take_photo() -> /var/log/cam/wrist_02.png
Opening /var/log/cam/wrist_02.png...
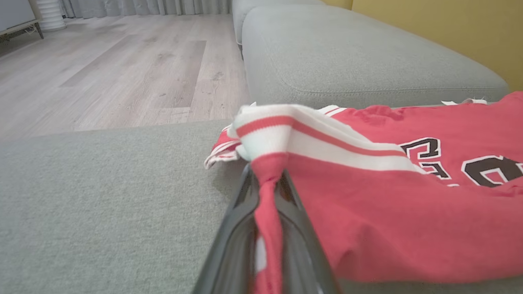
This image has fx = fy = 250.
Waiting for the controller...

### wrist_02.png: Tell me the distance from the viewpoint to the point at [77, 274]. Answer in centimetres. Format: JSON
{"result_cm": 14.4}

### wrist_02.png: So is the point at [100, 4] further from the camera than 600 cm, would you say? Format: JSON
{"result": false}

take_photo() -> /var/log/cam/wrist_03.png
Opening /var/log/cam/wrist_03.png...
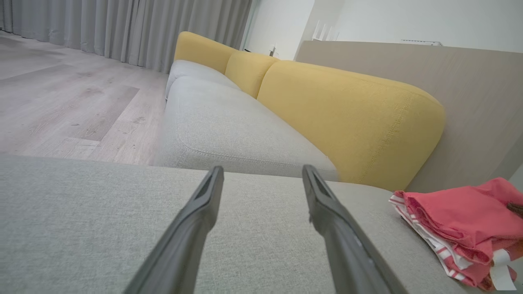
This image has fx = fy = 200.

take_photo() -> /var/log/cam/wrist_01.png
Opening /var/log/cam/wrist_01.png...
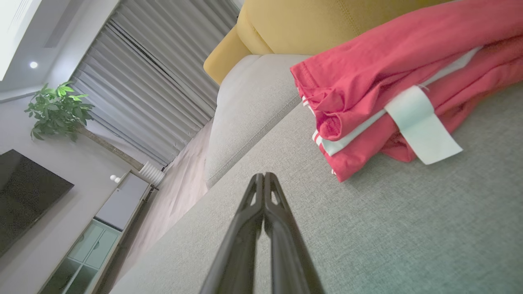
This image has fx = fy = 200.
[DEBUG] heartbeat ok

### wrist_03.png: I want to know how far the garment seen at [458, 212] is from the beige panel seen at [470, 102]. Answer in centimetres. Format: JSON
{"result_cm": 62.1}

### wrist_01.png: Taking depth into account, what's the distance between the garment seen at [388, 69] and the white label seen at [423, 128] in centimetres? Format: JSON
{"result_cm": 5.1}

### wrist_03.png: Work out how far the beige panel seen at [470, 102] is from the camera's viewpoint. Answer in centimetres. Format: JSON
{"result_cm": 67.1}

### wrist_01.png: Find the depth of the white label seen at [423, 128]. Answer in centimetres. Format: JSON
{"result_cm": 14.6}

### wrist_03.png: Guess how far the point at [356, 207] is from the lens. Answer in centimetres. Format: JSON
{"result_cm": 36.3}

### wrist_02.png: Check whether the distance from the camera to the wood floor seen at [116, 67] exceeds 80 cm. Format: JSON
{"result": true}

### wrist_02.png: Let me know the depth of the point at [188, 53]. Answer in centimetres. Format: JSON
{"result_cm": 175.3}

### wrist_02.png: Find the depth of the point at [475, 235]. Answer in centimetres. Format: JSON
{"result_cm": 12.3}

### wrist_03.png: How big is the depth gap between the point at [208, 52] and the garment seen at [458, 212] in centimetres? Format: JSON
{"result_cm": 205.5}

